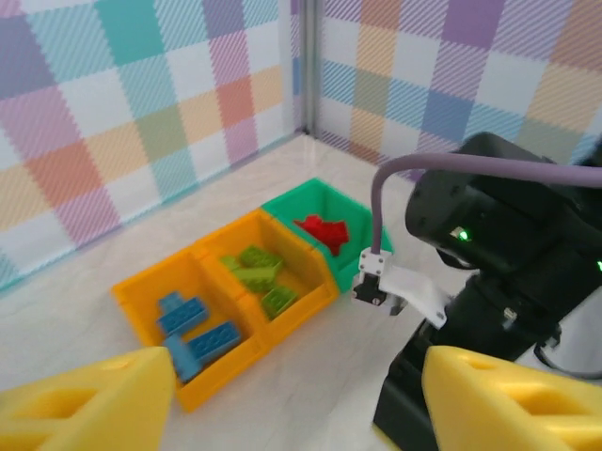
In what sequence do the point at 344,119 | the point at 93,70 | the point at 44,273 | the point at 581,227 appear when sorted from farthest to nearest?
the point at 344,119
the point at 44,273
the point at 93,70
the point at 581,227

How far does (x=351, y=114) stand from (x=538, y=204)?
28.73 inches

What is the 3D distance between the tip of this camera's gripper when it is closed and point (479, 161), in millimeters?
132

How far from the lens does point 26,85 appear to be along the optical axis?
0.496 meters

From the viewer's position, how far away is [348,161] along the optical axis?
2.699 feet

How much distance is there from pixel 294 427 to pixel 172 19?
2.070ft

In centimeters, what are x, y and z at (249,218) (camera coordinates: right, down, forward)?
(-7.0, -1.3, 56.6)

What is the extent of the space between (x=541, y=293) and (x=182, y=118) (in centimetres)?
64.5

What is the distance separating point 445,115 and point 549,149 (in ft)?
0.625

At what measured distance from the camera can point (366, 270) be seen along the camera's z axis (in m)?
0.284

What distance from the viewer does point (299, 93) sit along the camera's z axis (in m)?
0.907

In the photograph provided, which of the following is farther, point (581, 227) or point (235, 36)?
point (235, 36)

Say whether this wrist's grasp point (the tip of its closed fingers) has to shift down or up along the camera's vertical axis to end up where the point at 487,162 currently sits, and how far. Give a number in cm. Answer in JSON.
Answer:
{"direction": "up", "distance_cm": 6.5}

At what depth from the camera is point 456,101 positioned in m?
0.687

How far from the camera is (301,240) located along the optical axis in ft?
1.719

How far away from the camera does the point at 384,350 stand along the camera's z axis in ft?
1.583

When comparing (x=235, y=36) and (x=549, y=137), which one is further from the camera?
(x=235, y=36)

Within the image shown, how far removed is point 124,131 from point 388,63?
1.710ft

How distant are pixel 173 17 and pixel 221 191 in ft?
1.029

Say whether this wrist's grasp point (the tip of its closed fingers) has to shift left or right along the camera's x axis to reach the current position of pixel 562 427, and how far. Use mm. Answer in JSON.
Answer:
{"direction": "right", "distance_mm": 40}

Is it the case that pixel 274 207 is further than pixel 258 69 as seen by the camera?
No

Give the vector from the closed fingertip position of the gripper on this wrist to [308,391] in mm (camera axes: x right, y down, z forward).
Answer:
(15, 164, 352)

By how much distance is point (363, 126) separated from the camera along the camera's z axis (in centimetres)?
86.9

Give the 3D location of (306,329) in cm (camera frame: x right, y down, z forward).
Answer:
(1.5, 14.1, 50.8)

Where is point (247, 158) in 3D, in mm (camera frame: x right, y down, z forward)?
(-111, -159, 860)

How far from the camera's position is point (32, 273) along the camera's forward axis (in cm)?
60.3

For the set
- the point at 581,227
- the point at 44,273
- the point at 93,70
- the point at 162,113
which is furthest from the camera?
the point at 162,113
